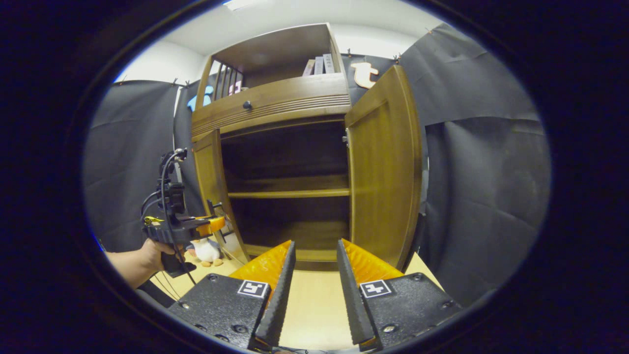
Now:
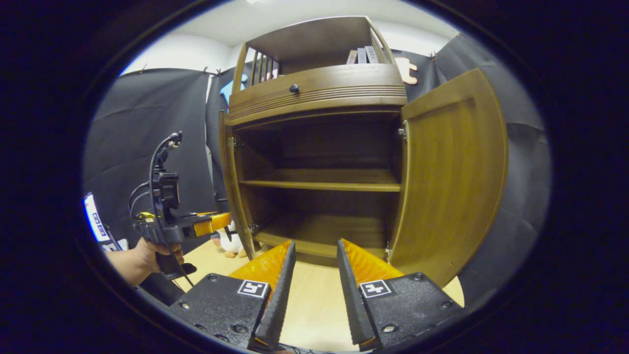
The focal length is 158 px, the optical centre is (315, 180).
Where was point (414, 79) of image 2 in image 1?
[375, 84]
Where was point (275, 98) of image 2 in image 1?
[231, 114]
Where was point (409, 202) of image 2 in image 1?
[356, 205]
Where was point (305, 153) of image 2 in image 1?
[266, 163]
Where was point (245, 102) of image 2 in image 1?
[206, 119]
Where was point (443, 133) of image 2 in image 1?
[371, 139]
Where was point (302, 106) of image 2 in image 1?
[255, 121]
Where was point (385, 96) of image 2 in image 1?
[329, 106]
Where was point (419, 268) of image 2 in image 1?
hidden
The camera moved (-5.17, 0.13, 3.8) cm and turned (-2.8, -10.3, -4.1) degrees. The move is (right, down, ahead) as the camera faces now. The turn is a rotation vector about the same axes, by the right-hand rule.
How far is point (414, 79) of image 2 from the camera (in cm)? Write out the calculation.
Same point in image 1: (375, 84)
Lens distortion: too large to triangulate
Depth by eye ≈ 71.4 cm
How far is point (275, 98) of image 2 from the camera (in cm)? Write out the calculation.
Same point in image 1: (231, 114)
Lens distortion: too large to triangulate
Depth by eye ≈ 39.6 cm
